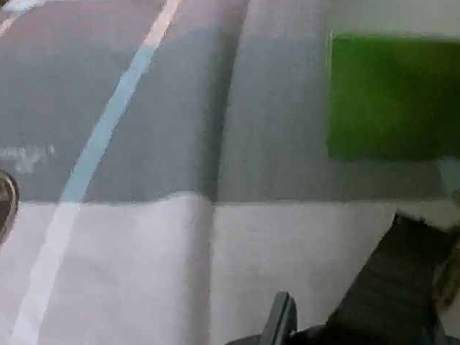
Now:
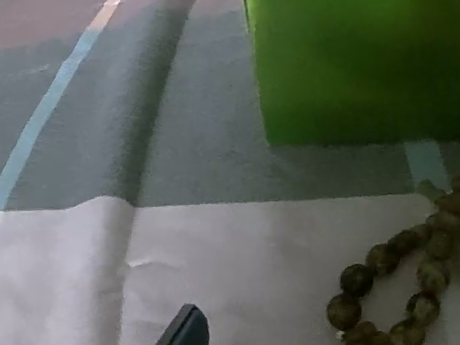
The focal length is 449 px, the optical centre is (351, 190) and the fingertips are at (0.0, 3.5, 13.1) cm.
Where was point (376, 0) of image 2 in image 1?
[425, 48]
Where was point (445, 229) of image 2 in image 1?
out of view
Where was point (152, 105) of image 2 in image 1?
[218, 116]
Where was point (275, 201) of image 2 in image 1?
[337, 202]
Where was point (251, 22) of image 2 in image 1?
[325, 60]
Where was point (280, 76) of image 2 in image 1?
[346, 103]
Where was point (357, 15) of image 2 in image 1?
[410, 59]
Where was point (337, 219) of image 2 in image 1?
[388, 218]
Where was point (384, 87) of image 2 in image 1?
[428, 115]
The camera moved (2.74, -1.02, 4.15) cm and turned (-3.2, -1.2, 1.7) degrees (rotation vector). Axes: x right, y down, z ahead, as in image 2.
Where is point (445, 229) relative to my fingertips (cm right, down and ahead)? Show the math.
Match in image 1: out of view, so can't triangulate
Estimated depth ≈ 15.4 cm
Right of the camera = (x - centre x) · depth / focal length = (445 - 351) · 15.4 / 449 = 3.2 cm
Down from the camera = (y - centre y) · depth / focal length = (229 - 190) · 15.4 / 449 = 1.3 cm
From the fingertips = (right, down, depth) - fingertips = (3.2, 1.3, 15.4) - (0.0, 3.5, 13.1) = (3.2, -2.2, 2.3) cm
Would closing now pinch that exact spot? no
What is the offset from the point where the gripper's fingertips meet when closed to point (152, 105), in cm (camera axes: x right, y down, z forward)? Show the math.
Match in image 1: (218, 116)
Lens distortion: too large to triangulate
Estimated depth ≈ 20.8 cm
Right of the camera ≈ -10.1 cm
Down from the camera ≈ -4.3 cm
From the fingertips = (right, down, depth) - fingertips = (-10.1, -4.3, 20.8) - (0.0, 3.5, 13.1) = (-10.1, -7.8, 7.7) cm
Would closing now pinch that exact spot? no
